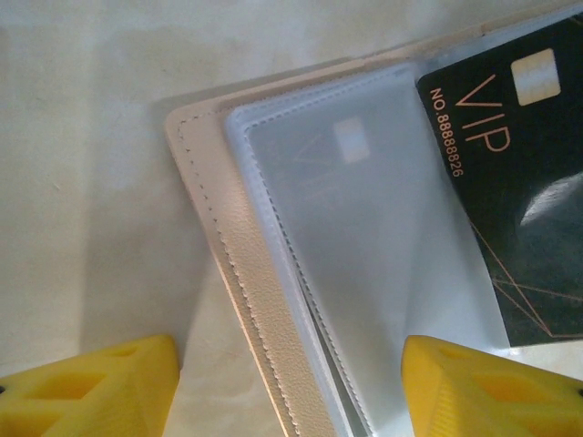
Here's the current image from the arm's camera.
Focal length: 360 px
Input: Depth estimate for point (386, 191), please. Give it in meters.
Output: about 0.100m
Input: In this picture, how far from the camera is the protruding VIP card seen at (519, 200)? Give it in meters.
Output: about 0.097m
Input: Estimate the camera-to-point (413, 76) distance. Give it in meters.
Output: about 0.104m
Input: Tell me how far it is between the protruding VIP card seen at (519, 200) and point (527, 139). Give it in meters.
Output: about 0.017m
